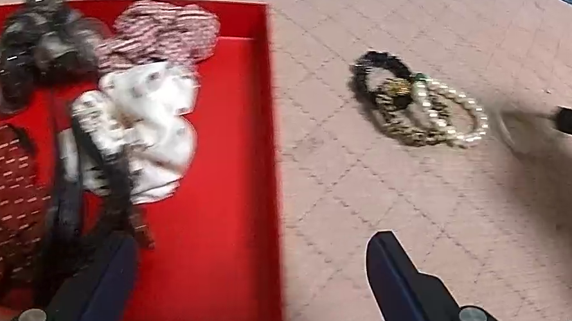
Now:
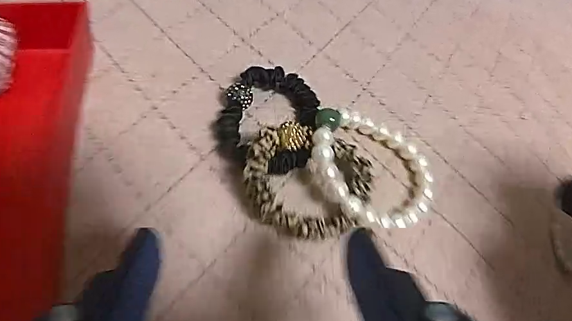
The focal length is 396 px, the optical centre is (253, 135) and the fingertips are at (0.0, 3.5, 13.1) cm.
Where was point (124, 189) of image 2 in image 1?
[303, 115]
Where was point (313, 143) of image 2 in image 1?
[412, 91]
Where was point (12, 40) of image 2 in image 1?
[217, 23]
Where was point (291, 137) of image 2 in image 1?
[400, 87]
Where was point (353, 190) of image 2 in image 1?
[439, 118]
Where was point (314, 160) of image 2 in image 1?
[414, 102]
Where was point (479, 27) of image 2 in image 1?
[514, 34]
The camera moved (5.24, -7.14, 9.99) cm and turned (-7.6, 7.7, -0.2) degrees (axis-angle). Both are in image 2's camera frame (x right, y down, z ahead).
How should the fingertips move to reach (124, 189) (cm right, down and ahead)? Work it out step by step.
In image 1: (303, 115)
Lens distortion: small
Without the rotation = (303, 115) rotated by (7.6, -7.7, 0.2) degrees = (250, 62)
Shift in y = 62 - 189 = -127 px
Pixels from centre = 62 - 135 = -73 px
Depth = (focal length * move down - pixels from centre * move ahead) / shift = (396 * (-7.14) - (-73) * 9.99) / (-127) = (-2827.44 - (-729.27)) / (-127) = -2098.17 / (-127) = 16.5 cm
Right of the camera ~ -5.6 cm
Down from the camera ~ 2.4 cm
From the fingertips = (right, down, depth) - fingertips = (-5.6, 2.4, 16.5) - (0.0, 3.5, 13.1) = (-5.6, -1.1, 3.4) cm
If I closed now, would that point be between the fingertips? no
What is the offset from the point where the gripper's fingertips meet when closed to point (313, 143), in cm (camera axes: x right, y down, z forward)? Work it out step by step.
In image 1: (412, 91)
Lens distortion: small
Without the rotation = (412, 91) rotated by (7.6, -7.7, 0.2) degrees = (356, 40)
Shift in y = 40 - 143 = -103 px
Pixels from centre = 40 - 135 = -95 px
Depth = (focal length * move down - pixels from centre * move ahead) / shift = (396 * (-7.14) - (-95) * 9.99) / (-103) = (-2827.44 - (-949.05)) / (-103) = -1878.39 / (-103) = 18.2 cm
Right of the camera = (x - centre x) * depth / focal length = (313 - 253) * 18.2 / 396 = 2.8 cm
Down from the camera = (y - centre y) * depth / focal length = (143 - 135) * 18.2 / 396 = 0.4 cm
From the fingertips = (right, down, depth) - fingertips = (2.8, 0.4, 18.2) - (0.0, 3.5, 13.1) = (2.8, -3.1, 5.1) cm
If I closed now, would that point be between the fingertips? no
